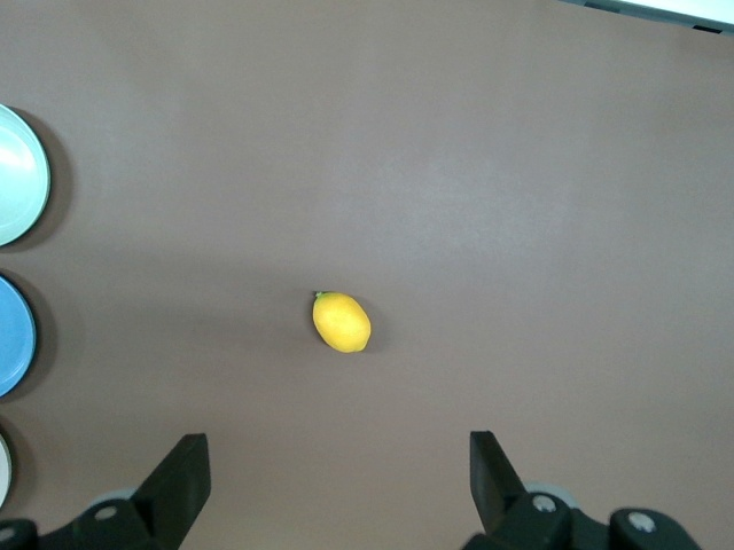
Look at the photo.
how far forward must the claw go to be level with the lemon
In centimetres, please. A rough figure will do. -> 39 cm
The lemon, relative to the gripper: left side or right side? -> left
